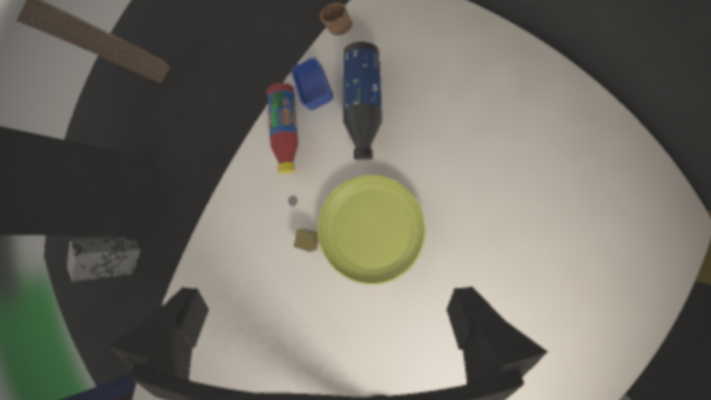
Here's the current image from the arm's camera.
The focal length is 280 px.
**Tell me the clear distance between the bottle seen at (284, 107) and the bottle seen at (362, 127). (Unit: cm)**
8.6 cm

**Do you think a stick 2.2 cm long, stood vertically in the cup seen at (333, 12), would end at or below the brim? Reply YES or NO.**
YES

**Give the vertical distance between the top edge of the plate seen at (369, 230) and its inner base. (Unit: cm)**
1.6 cm

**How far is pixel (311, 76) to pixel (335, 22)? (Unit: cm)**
11.3 cm

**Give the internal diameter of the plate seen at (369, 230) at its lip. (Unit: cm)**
16.3 cm

